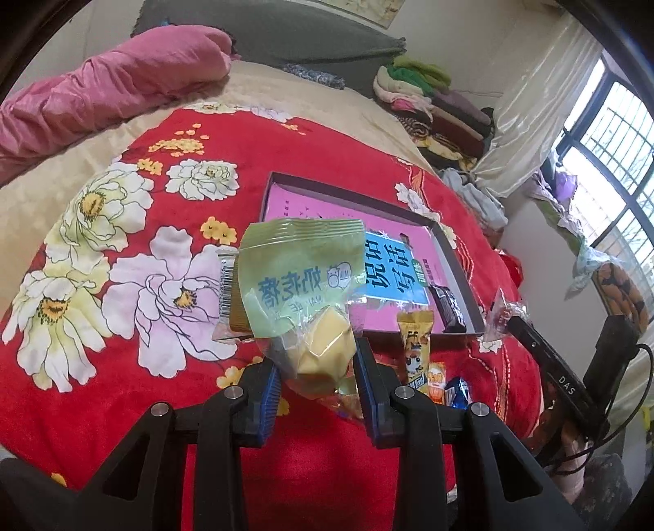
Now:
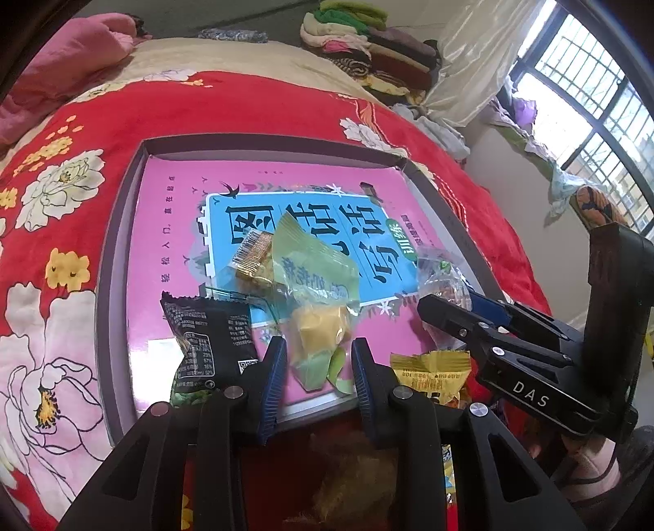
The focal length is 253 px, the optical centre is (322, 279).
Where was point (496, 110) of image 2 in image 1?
[538, 184]
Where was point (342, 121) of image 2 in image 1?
[397, 185]
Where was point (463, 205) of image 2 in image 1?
[473, 260]
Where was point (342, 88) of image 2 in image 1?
[402, 151]
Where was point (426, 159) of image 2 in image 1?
[454, 223]
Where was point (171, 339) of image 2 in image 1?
hidden
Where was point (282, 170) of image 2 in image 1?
[353, 215]
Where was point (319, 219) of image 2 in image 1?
[371, 249]
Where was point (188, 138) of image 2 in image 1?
[300, 179]
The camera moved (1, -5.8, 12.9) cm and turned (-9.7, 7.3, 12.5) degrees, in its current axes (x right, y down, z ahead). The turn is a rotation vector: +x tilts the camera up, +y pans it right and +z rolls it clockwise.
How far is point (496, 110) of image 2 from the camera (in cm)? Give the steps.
Same point in image 1: (538, 184)
Lens distortion: too large to triangulate
Depth ≈ 113.3 cm
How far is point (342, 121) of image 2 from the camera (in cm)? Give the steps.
Same point in image 1: (397, 185)
Lens distortion: too large to triangulate
Depth ≈ 35.8 cm
